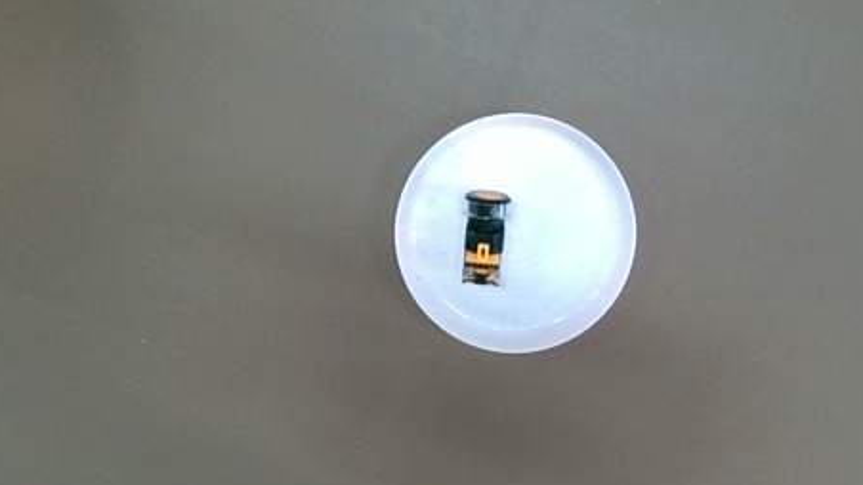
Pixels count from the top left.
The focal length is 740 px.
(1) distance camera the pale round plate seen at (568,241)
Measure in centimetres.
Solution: 58.4cm
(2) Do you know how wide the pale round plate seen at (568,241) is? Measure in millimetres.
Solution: 185mm
